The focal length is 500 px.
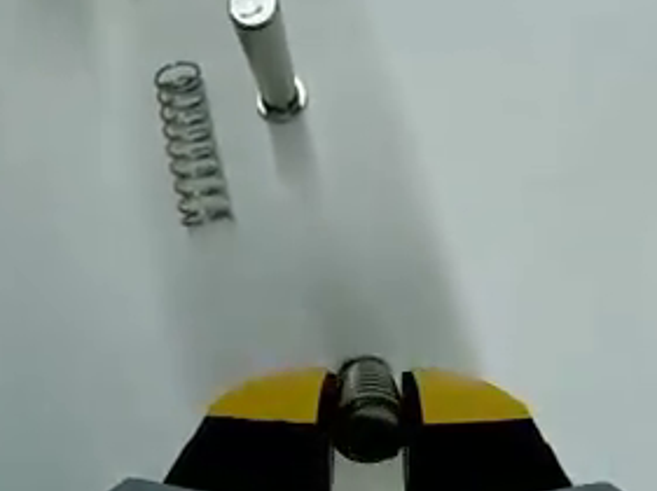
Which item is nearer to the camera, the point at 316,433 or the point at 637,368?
the point at 316,433

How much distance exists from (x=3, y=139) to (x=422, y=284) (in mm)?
163

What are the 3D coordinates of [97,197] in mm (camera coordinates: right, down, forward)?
(-79, -14, 156)

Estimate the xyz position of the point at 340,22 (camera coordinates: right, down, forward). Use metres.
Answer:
(0.004, -0.077, 0.160)

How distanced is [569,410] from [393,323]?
0.066 meters

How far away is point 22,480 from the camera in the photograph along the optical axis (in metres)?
0.145

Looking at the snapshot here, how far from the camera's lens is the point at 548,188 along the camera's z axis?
0.151 meters

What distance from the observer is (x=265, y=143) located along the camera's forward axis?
156 millimetres

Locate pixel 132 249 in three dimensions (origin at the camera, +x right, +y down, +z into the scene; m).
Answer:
(-0.064, 0.003, 0.153)

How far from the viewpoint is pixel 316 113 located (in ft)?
0.513

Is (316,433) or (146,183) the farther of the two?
(146,183)

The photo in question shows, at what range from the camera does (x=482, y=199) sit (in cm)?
15.1

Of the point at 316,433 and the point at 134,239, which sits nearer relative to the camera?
the point at 316,433

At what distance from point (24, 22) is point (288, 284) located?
15.6 cm

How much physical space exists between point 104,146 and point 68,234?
3.3 centimetres

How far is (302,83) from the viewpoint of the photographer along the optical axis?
0.158 meters

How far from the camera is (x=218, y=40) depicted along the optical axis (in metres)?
0.161

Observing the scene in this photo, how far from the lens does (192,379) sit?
14.8 cm

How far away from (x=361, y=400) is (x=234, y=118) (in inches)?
3.84

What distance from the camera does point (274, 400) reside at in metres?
0.100

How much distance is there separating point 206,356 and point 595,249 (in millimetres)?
129
